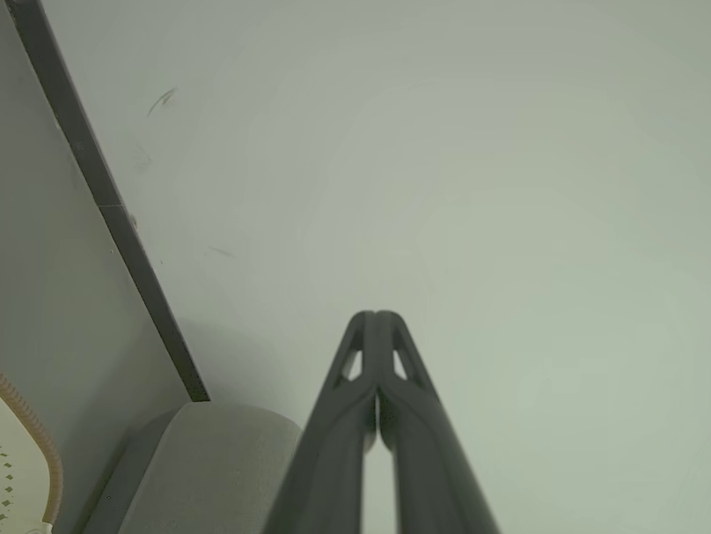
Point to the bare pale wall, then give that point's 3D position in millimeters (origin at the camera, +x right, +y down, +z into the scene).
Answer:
(611, 178), at (252, -88, 405)

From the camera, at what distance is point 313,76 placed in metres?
0.42

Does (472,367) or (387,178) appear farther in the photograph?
(472,367)

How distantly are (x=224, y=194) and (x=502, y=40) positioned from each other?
1.063ft

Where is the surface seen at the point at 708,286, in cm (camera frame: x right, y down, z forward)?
(38.6, 2.1, 43.1)

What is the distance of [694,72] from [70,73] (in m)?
0.61

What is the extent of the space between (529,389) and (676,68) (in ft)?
1.25

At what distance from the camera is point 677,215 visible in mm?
406

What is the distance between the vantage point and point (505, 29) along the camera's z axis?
0.37 m

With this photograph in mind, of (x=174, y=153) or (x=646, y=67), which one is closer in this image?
(x=646, y=67)

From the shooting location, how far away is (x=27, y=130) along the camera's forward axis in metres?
0.46

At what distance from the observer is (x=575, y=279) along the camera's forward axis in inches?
17.94

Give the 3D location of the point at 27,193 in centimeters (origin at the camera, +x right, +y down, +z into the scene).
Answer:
(-33.5, -7.5, 45.0)

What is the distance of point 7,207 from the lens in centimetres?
42.7

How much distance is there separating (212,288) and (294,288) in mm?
111

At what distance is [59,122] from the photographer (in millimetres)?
494

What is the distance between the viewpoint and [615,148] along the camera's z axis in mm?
393

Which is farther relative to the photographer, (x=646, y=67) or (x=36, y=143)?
(x=36, y=143)
